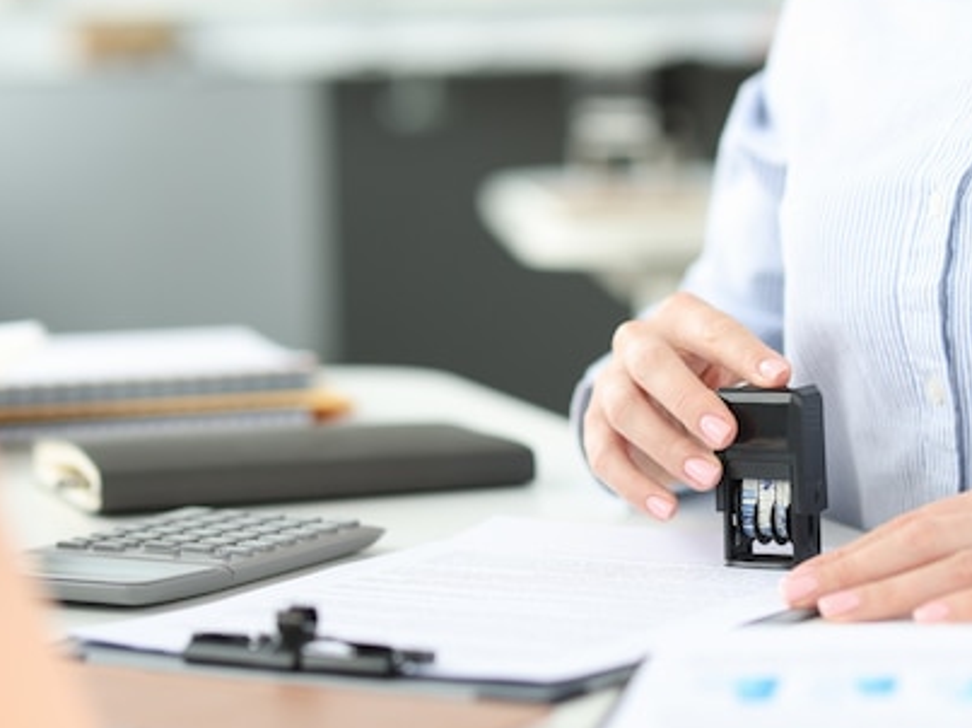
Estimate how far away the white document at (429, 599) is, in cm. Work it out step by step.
Edge pixels: (114, 621), (754, 621)
Real size: about 22.3 cm
Apparent size = 754 - 114 = 640 px
Focal length: about 3670 px
Distance = focal length * real size / apparent size = 3670 * 22.3 / 640 = 127.9 cm
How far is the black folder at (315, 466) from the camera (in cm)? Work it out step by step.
Edge pixels: (37, 479), (534, 454)
Real size: about 21.3 cm
Apparent size = sqrt((534 - 37)^2 + (479 - 454)^2) = 498 px
Distance = focal length * real size / apparent size = 3670 * 21.3 / 498 = 157.0 cm
